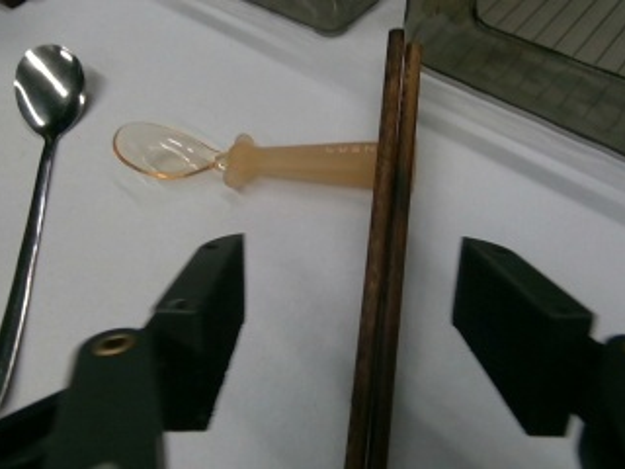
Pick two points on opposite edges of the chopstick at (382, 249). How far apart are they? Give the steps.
Physical span ≈ 1.2 cm
Edges: (367, 248), (404, 252)
Apparent span = √((404 - 367)² + (252 - 248)²) = 37 px
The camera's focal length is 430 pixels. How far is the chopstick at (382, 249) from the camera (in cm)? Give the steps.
Depth = focal length · physical span / apparent span = 430 · 1.2 / 37 = 13.9 cm
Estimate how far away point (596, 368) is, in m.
0.063
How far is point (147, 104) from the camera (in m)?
0.218
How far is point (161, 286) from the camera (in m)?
0.162
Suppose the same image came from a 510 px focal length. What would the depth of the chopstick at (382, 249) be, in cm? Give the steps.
Depth = focal length · physical span / apparent span = 510 · 1.2 / 37 = 16.5 cm
